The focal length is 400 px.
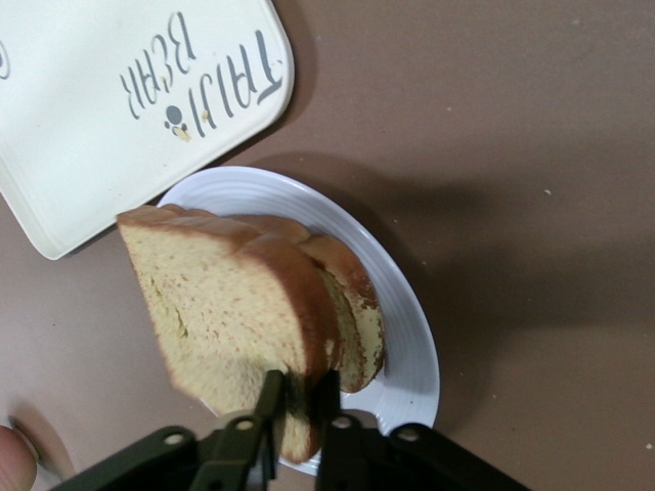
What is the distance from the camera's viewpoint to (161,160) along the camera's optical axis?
28.2 cm

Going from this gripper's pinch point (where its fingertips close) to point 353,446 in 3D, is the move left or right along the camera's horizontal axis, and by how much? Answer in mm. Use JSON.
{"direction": "right", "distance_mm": 17}

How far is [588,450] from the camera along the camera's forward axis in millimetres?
204

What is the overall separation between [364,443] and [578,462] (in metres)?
0.17

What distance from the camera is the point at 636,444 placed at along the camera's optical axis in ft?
0.63

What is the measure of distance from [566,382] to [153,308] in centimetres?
22.5

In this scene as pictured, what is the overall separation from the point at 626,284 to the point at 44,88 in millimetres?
417

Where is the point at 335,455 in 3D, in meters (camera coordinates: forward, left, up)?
(0.098, -0.001, -0.052)

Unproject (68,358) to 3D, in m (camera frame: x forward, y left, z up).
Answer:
(0.519, 0.346, -0.148)

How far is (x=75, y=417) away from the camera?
1.959 ft

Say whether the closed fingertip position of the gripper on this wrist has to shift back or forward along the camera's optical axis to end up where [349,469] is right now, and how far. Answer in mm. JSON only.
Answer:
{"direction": "back", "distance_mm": 74}

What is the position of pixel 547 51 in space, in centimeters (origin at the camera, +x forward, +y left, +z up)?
(15.3, -8.5, 7.6)

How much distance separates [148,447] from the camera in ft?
0.34

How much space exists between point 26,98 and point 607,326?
0.45 metres

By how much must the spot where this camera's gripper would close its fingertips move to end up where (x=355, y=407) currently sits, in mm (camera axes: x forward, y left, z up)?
(81, -27, -40)

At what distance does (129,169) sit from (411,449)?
290 mm

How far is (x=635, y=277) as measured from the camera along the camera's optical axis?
0.17 meters

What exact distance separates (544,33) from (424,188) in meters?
0.08

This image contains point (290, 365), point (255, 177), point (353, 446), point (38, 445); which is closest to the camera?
point (353, 446)

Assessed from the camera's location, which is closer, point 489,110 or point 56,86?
point 489,110

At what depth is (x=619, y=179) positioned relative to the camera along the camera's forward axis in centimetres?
15.6

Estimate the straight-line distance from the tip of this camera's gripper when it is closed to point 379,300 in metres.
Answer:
0.06

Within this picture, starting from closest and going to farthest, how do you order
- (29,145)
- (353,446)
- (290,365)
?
(353,446) → (290,365) → (29,145)

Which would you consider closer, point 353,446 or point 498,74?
point 353,446

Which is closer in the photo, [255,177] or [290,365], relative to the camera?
[290,365]

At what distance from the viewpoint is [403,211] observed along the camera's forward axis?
206 millimetres

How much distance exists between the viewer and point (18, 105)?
0.35 metres
